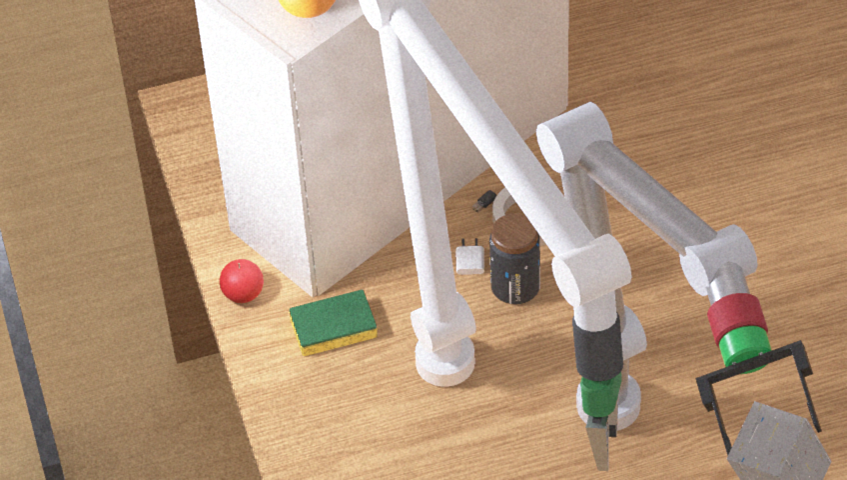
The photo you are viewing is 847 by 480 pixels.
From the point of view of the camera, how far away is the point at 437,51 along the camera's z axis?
9.702 ft

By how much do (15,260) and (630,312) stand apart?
67.77 inches

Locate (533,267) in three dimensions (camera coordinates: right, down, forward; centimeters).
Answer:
(15.4, 3.8, 347.9)

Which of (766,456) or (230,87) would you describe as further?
(230,87)

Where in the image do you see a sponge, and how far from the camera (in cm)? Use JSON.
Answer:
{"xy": [333, 322], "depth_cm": 348.8}

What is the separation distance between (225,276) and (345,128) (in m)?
0.308

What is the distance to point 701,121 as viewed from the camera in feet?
12.280

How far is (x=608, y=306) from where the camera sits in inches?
111.44

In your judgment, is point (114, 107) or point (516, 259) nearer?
point (516, 259)

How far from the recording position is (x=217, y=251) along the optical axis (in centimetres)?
361.5

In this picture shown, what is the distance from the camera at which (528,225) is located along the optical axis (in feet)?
11.348

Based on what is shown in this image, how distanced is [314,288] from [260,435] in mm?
251

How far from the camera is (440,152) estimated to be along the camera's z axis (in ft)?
11.738

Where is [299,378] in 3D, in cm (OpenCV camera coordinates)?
(-17.2, 19.2, 346.1)

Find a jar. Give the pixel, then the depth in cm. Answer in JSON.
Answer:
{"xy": [514, 259], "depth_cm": 344.8}

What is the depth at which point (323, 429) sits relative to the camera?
11.166ft

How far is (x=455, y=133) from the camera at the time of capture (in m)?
3.578

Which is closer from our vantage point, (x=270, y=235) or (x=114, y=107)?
(x=270, y=235)

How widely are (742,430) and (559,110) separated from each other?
38.20 inches
